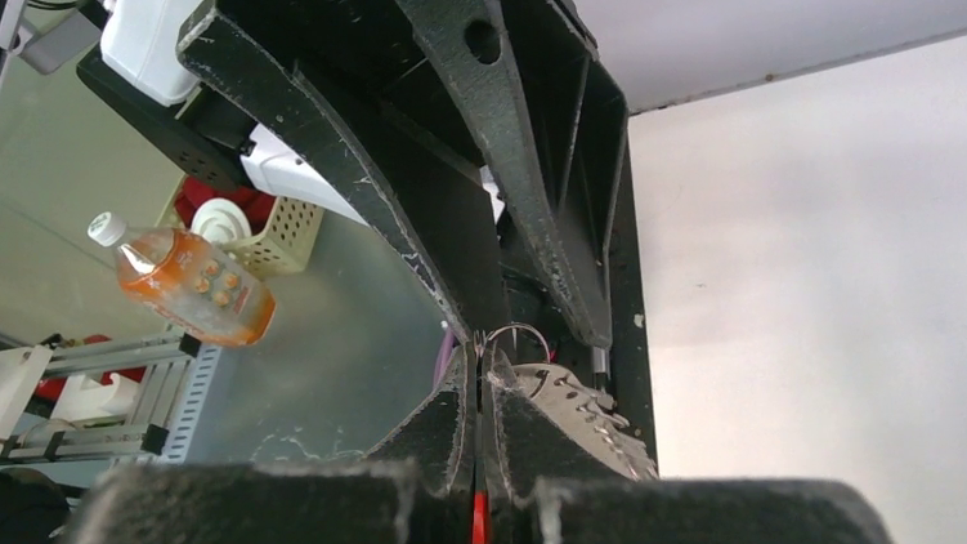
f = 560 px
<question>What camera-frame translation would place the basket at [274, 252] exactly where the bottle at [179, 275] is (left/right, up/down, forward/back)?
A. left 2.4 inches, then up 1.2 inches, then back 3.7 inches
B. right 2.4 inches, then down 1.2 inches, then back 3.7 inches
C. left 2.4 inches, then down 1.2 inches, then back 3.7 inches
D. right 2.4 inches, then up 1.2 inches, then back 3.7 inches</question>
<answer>C</answer>
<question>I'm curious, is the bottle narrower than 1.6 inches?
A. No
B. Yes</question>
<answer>A</answer>
